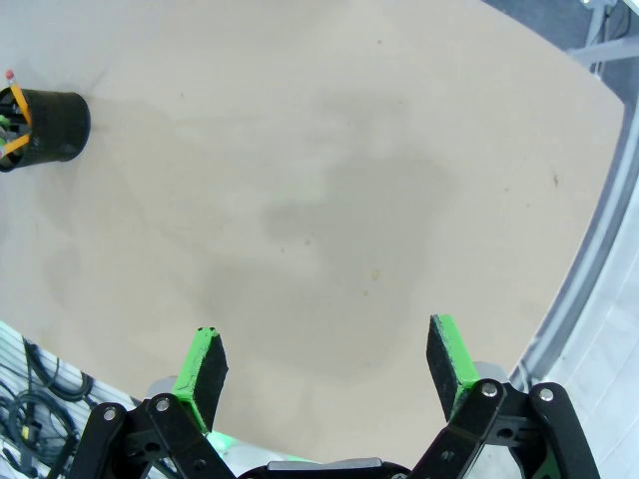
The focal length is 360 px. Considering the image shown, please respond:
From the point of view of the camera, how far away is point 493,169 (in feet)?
1.09

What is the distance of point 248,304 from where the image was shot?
37.3 cm

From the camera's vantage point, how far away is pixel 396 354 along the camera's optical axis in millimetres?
387

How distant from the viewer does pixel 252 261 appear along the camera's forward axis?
361 millimetres

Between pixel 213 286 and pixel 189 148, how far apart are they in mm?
144

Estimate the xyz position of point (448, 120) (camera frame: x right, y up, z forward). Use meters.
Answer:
(0.124, 0.122, 0.322)

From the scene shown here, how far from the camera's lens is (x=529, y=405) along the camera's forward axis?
3.20 inches

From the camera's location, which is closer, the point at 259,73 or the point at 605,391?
the point at 259,73

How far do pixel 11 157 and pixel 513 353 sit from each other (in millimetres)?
586

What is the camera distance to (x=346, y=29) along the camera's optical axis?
11.83 inches

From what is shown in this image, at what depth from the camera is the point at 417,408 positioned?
0.41m

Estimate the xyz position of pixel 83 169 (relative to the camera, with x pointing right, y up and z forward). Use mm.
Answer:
(-263, 86, 337)

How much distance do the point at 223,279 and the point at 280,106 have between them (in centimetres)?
18.3

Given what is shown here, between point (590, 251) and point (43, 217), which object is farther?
point (590, 251)

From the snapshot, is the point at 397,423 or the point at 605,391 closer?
the point at 397,423

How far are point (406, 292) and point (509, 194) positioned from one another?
0.494 feet

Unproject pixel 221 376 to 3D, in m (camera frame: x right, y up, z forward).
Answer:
(-0.037, -0.048, 0.125)

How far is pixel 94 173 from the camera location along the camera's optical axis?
33.8cm

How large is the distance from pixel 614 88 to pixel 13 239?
1.85 metres

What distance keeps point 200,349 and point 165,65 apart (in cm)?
31.2

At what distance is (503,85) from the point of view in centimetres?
31.0

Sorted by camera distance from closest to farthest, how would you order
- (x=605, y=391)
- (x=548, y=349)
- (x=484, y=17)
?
(x=484, y=17), (x=605, y=391), (x=548, y=349)

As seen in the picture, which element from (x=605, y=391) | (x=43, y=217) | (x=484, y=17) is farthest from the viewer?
(x=605, y=391)
